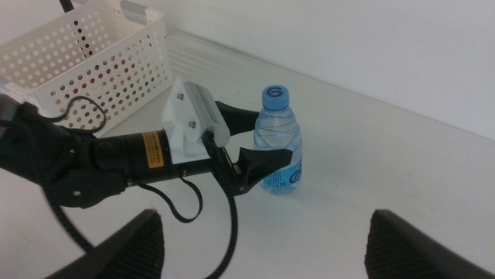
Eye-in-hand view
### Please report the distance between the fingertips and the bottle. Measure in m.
0.310

